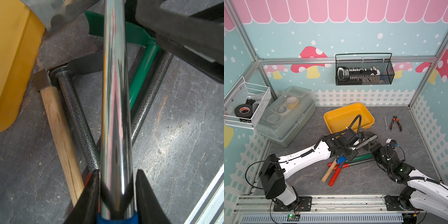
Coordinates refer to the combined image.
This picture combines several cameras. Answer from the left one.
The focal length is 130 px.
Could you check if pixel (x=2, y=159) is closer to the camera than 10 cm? No
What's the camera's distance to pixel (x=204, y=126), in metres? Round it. 0.24 m
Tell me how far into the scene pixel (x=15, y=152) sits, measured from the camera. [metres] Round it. 0.25 m
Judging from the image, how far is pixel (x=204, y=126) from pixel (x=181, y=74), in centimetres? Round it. 11 cm
